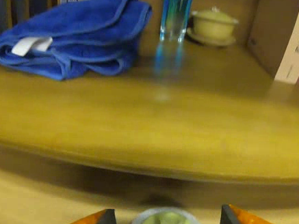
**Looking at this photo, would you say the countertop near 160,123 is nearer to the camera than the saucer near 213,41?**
Yes

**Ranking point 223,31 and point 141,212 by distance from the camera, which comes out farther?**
Point 223,31, by depth.

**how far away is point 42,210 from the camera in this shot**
Point 42,210 sits about 0.238m away.

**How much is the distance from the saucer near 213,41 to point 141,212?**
Close to 0.339m.

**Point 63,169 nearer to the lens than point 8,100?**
No

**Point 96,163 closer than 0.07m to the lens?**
No

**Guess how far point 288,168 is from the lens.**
The depth is 0.155m.

